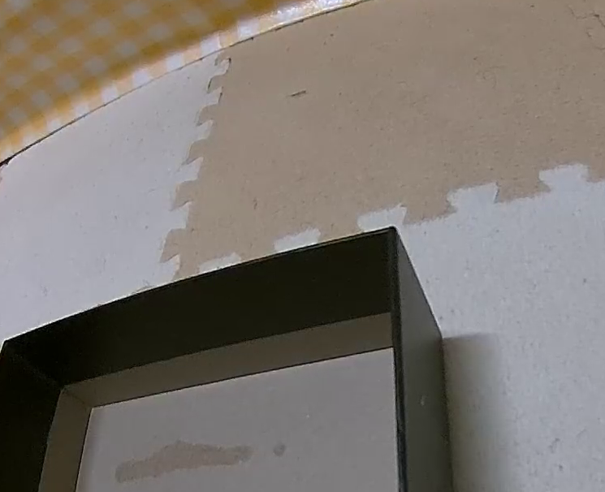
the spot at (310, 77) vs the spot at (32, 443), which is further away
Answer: spot at (310, 77)
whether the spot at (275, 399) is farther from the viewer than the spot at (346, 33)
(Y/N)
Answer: N.
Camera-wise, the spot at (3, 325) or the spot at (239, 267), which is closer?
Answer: spot at (239, 267)
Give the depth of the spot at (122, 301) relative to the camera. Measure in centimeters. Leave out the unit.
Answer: 24.5
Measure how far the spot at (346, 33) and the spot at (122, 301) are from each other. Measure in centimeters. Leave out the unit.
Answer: 32.5
